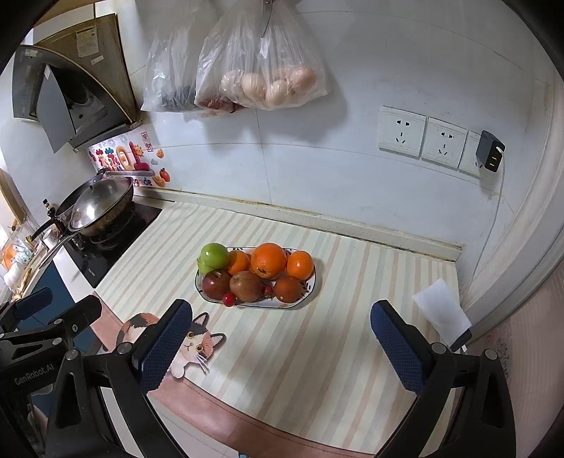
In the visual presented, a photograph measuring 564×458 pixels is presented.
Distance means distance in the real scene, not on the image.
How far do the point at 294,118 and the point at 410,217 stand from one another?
0.347m

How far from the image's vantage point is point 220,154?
1.809 ft

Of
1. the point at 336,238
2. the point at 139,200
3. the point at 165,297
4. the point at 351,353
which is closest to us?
the point at 351,353

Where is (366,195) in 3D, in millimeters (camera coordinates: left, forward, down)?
(-198, 469, -103)

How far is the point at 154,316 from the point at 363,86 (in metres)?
0.666

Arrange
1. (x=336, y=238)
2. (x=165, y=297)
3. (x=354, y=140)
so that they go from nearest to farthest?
(x=354, y=140) → (x=165, y=297) → (x=336, y=238)

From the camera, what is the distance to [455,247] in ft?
1.428

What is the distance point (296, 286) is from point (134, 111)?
73.1 centimetres

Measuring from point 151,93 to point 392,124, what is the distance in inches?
18.84

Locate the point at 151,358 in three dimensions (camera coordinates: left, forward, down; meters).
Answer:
(0.053, 0.069, 0.049)

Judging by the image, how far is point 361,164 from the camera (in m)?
0.421

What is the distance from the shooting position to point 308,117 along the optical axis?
0.391m

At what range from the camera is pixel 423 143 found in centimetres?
32.0

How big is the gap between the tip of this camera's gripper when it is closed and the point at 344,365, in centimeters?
31.1

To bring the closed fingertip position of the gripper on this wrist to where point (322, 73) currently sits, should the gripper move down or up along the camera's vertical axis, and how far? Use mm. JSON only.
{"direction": "up", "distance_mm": 315}

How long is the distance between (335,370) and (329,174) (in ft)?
1.340

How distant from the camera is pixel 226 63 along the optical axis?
0.276 meters

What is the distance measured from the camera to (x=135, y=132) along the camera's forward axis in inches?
23.67

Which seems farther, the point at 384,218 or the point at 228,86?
the point at 384,218

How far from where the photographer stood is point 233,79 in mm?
295

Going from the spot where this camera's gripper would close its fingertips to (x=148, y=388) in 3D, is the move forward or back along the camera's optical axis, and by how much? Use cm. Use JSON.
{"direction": "back", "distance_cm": 6.9}

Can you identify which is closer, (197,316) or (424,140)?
(424,140)

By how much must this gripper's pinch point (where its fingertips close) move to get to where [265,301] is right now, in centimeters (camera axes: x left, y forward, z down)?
(3.4, 31.7, 9.2)

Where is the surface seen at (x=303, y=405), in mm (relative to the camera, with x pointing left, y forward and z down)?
(-39, 297, 287)

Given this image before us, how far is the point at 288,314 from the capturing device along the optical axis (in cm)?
43.1

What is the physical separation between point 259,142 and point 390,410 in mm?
628

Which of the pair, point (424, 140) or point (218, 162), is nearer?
point (424, 140)
